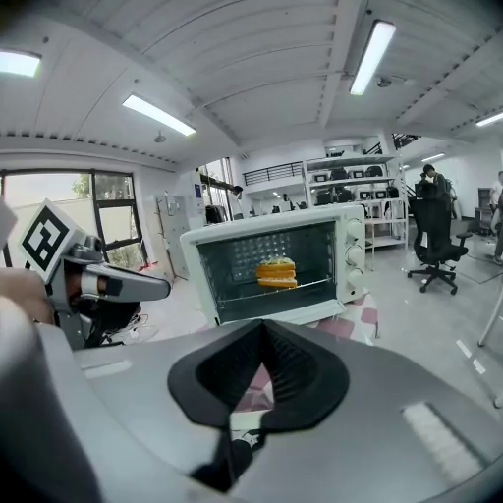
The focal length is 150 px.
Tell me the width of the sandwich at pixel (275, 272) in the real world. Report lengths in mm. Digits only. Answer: 107
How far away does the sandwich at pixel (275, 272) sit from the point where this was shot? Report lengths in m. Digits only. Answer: 0.371
